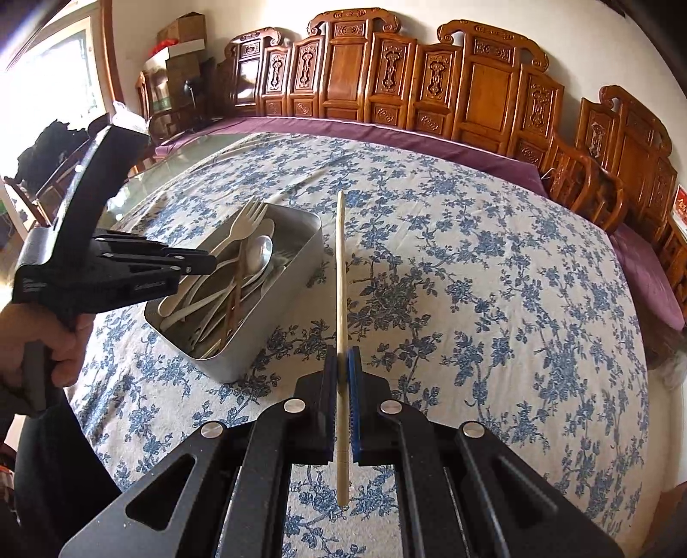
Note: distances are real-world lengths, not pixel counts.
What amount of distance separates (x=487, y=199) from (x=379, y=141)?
0.633 metres

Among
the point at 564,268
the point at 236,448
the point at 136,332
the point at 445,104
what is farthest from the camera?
the point at 445,104

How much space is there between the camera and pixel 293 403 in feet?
0.261

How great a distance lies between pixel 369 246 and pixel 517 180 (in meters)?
0.792

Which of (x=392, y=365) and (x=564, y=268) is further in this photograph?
(x=564, y=268)

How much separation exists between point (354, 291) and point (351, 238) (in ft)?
0.307

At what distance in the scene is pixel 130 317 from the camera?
27.4cm

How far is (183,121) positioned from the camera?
4.132 feet

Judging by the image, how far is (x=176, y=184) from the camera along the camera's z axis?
1.695 ft

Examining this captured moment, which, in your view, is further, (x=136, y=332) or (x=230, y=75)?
(x=230, y=75)

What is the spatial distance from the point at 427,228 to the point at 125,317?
0.455m

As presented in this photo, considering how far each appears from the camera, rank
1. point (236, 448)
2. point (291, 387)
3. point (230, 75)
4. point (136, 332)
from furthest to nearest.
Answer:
point (230, 75) > point (136, 332) > point (291, 387) > point (236, 448)

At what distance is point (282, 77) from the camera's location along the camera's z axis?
3.769 feet

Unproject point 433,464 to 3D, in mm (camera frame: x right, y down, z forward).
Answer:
(23, 45, 54)

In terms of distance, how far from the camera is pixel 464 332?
0.259 metres

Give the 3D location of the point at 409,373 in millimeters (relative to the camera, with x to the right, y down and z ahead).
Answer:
(63, 78, 234)

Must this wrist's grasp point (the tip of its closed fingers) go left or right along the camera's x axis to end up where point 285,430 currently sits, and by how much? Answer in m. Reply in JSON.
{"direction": "left", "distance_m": 0.017}

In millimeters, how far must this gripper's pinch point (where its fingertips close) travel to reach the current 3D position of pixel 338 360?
15

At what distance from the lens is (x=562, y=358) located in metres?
0.226

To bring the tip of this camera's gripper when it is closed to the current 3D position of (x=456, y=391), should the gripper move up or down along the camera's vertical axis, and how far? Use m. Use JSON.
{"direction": "down", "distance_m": 0.059}

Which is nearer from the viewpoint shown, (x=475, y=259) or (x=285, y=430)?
(x=285, y=430)

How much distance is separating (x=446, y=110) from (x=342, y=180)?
88.7 centimetres

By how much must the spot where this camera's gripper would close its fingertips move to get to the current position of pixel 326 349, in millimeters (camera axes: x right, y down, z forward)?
(-16, 21, 123)

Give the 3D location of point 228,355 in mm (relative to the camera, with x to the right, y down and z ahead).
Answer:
(-93, 53, 198)

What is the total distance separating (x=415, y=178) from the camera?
0.475 metres

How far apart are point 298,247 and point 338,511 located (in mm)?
299

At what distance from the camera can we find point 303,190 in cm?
44.5
